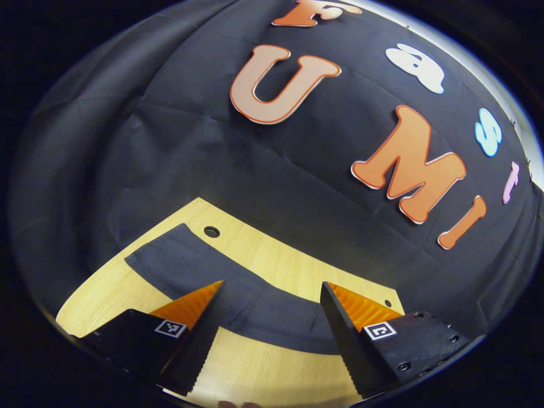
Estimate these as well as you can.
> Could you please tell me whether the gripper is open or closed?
It is open.
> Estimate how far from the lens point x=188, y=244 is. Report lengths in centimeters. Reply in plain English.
Roughly 49.2 centimetres from the viewpoint.
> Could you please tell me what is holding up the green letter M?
The letter M is orange, not green; it's on the black cloth.
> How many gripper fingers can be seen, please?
There are two gripper fingers in view.
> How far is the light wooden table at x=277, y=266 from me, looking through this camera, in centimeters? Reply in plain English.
It's roughly 60.7 centimetres from the lens.
